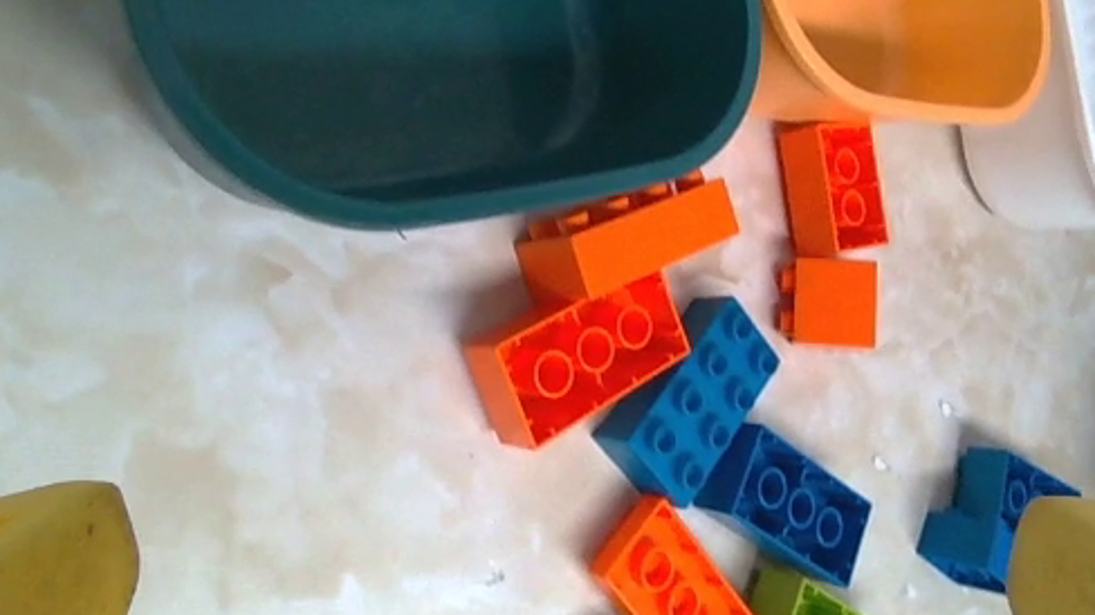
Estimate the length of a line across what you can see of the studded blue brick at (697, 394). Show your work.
Actual span ≈ 6.5 cm
Opposite edges: (632, 481), (752, 321)
Apparent span = √((752 − 632)² + (481 − 321)²) = 200 px
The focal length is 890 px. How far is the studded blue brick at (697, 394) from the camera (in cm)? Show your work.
Distance from the camera = focal length × actual span / apparent span = 890 × 6.5 / 200 = 28.9 cm
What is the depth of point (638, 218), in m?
0.260
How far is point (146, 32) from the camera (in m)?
0.157
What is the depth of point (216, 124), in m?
0.161
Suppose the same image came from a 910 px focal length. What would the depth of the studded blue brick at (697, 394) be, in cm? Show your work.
Distance from the camera = focal length × actual span / apparent span = 910 × 6.5 / 200 = 29.6 cm
